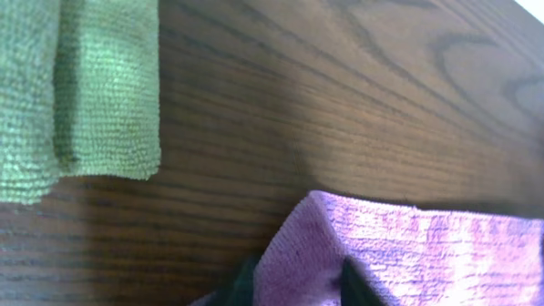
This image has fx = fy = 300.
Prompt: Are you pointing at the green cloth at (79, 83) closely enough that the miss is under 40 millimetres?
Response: no

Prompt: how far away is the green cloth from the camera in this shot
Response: 80 millimetres

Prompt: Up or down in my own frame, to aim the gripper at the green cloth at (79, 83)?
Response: up

